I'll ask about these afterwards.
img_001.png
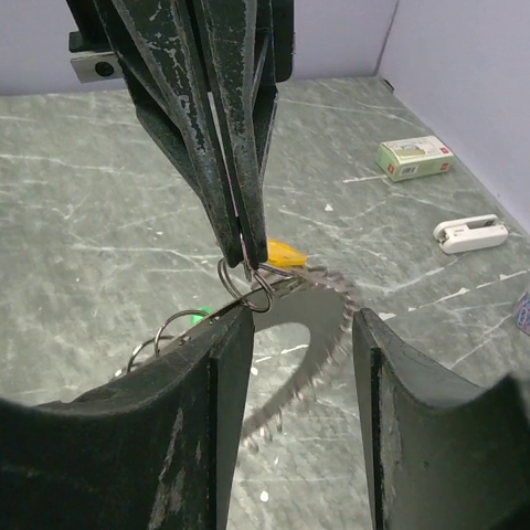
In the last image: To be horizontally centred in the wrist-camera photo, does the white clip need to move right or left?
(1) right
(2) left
2
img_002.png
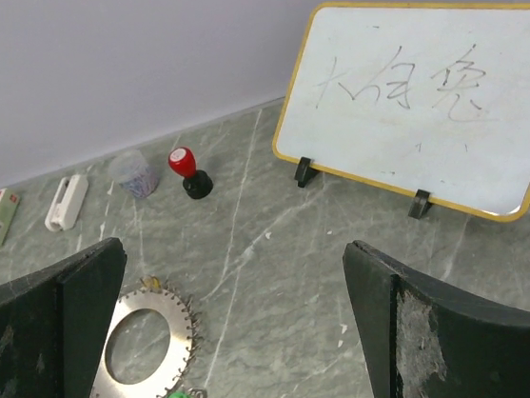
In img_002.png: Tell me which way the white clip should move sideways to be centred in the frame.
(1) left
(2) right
2
